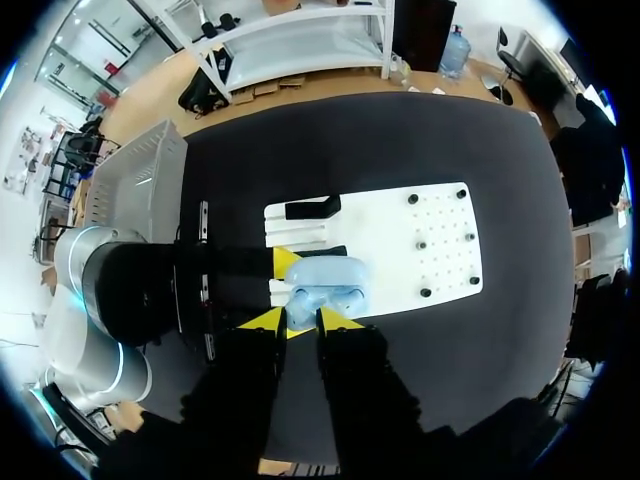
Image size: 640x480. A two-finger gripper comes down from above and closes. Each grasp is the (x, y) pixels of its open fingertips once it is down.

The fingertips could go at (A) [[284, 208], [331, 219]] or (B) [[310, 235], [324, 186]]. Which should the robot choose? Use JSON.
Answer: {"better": "B", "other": "finger_hits_object"}

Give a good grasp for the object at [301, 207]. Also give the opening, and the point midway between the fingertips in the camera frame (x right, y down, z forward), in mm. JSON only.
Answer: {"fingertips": [[312, 196], [316, 228]], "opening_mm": 41, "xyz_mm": [8, -26, 265]}

